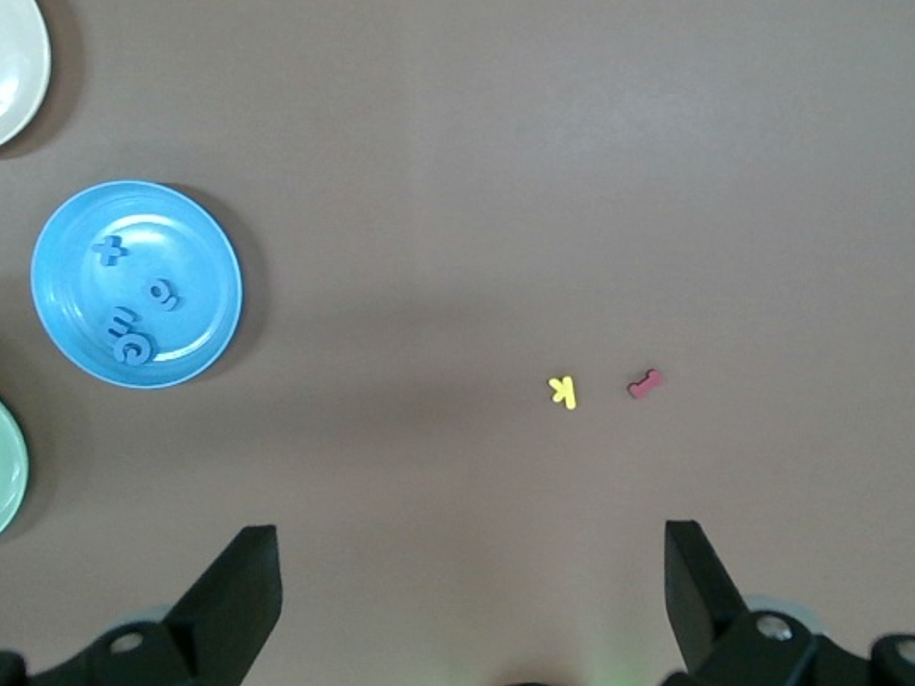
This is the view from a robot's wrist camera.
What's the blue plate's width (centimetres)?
about 20.0cm

